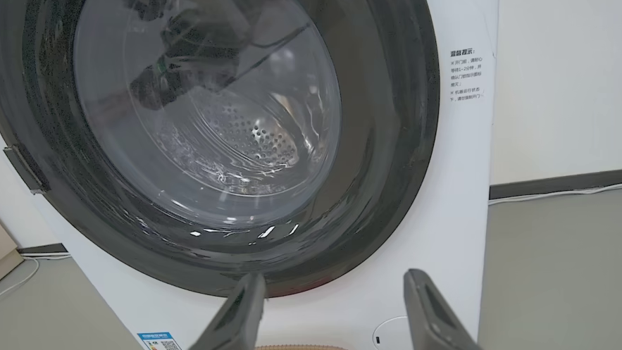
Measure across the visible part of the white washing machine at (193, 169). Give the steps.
Real size: about 54.7 cm
Edges: (16, 169), (488, 169)
Size in pixels = 488 - 16 = 472 px
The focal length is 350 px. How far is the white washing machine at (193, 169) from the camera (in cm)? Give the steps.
Distance from the camera = focal length * real size / size in pixels = 350 * 54.7 / 472 = 40.6 cm
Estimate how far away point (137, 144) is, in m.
0.434
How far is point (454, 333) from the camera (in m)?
0.081
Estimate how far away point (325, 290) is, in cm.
50.9
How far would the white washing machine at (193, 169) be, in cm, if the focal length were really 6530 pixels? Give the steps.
Distance from the camera = focal length * real size / size in pixels = 6530 * 54.7 / 472 = 756.8 cm
